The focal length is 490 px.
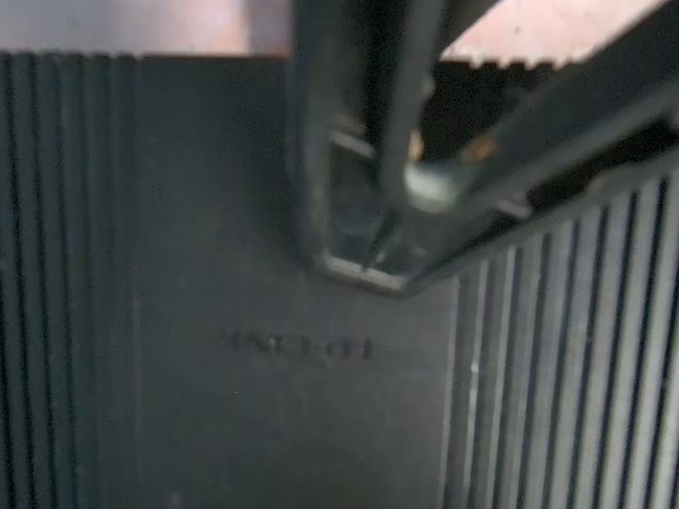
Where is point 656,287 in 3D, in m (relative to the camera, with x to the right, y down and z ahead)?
(0.042, 0.005, 0.065)

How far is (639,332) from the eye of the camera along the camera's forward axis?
6.7 centimetres

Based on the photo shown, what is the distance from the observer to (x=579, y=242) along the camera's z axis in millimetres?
66

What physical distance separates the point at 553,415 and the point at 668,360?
1.7 centimetres

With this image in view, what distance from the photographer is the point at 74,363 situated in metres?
0.07

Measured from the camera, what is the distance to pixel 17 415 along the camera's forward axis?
70 millimetres

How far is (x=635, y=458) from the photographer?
0.07 metres

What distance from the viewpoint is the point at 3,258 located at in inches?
2.82

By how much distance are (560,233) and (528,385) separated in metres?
0.02

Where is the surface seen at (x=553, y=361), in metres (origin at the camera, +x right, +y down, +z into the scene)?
(0.030, 0.014, 0.067)

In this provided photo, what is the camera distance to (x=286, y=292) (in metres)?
0.07

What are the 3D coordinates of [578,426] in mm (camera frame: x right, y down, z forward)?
(34, 23, 67)

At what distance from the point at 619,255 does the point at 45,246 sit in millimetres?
79

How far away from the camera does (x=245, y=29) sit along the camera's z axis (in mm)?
93

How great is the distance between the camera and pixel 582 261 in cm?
6.6

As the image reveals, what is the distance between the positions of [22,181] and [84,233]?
1.0cm

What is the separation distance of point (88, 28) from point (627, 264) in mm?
96
